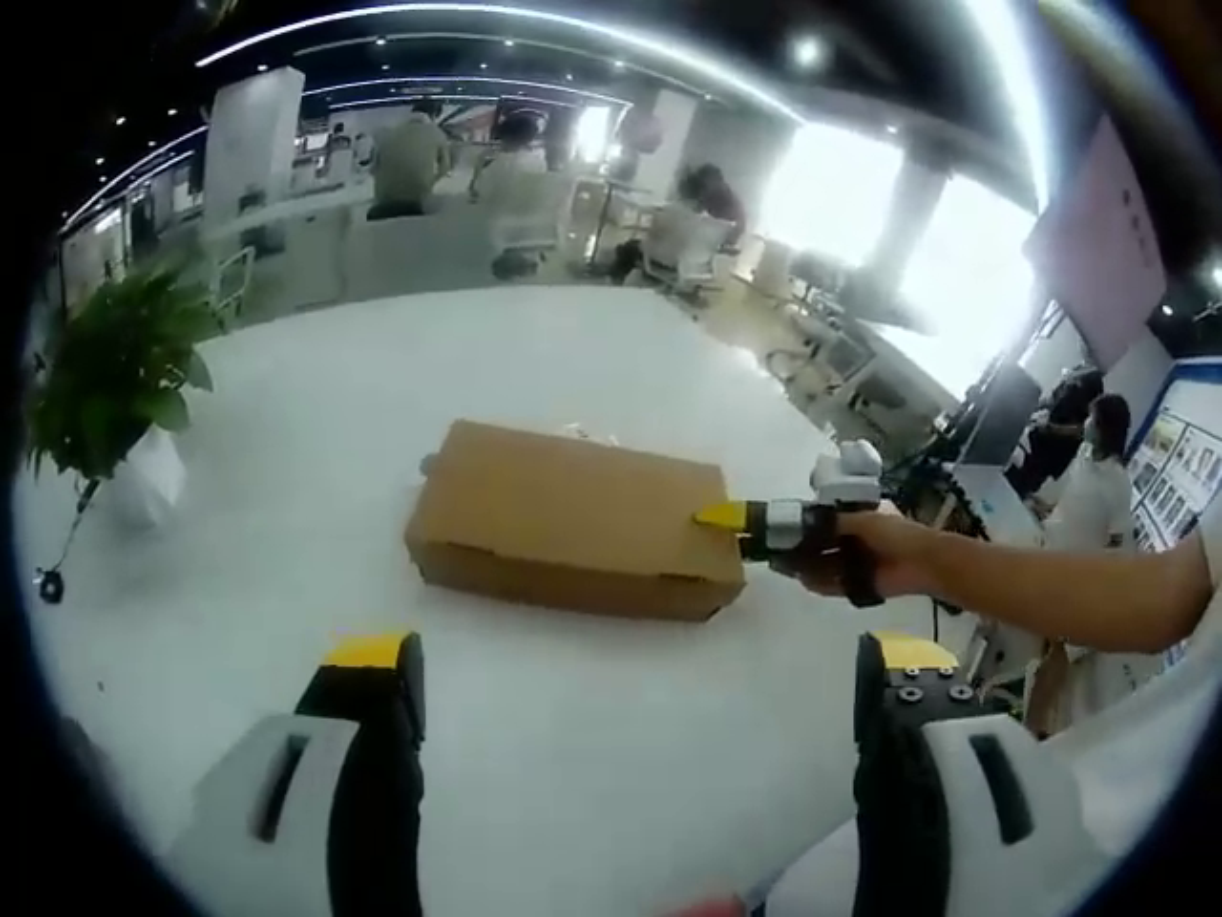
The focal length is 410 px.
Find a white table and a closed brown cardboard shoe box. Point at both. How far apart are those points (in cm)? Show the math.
White table: at (573, 767), depth ≈ 26.7 cm
Closed brown cardboard shoe box: at (569, 537), depth ≈ 33.5 cm
Offset across the image ≈ 19.1 cm
Depth offset = 33.5 − 26.7 = 6.8 cm
Straight-line distance = √(offset across the image² + depth offset²) = √(19.1² + 6.8²) = 20.3 cm
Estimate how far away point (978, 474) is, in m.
0.583
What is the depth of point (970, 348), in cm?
281.2
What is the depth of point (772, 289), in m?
4.263
